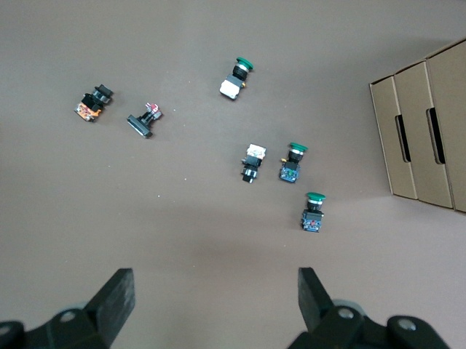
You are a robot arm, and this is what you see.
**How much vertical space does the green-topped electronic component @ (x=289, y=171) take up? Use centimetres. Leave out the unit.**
2.6

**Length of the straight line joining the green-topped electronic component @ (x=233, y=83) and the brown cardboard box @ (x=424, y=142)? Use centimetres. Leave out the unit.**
35.4

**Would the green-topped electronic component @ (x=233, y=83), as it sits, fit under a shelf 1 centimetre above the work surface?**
No.

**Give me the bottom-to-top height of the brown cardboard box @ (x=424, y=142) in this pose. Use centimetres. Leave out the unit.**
16.0

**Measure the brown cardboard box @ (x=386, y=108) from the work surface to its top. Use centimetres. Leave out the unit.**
7.1

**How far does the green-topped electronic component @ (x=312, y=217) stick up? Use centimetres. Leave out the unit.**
3.2

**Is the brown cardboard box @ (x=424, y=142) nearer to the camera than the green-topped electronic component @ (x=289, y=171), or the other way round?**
brown cardboard box

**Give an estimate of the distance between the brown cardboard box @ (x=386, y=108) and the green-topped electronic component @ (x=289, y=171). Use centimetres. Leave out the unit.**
22.3

